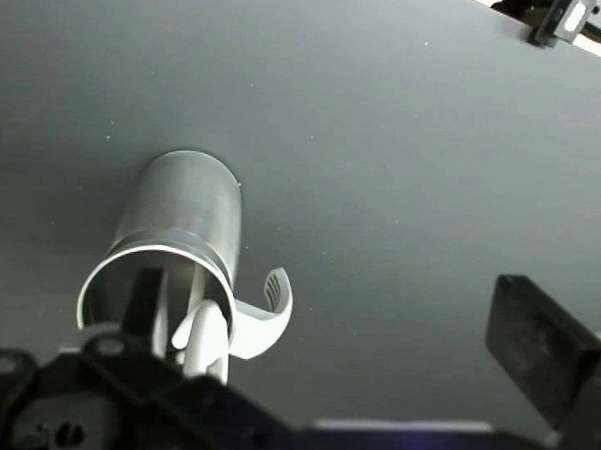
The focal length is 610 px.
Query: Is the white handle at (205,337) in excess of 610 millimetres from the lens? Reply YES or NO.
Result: NO
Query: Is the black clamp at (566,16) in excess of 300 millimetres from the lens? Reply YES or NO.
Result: YES
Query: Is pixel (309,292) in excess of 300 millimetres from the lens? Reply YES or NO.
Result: YES
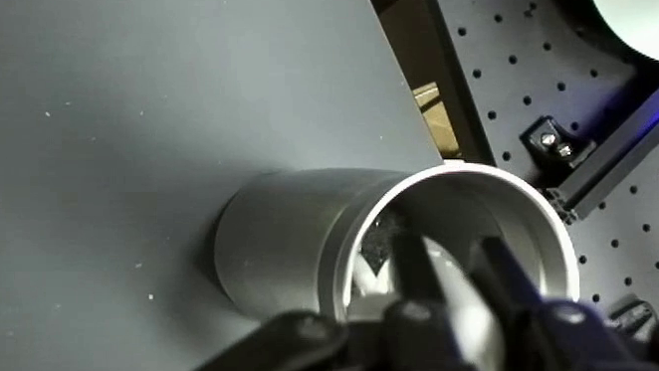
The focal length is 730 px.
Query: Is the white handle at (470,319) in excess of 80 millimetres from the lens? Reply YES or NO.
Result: YES
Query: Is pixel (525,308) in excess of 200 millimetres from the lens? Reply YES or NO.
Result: NO
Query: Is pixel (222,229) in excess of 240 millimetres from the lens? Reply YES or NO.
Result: YES
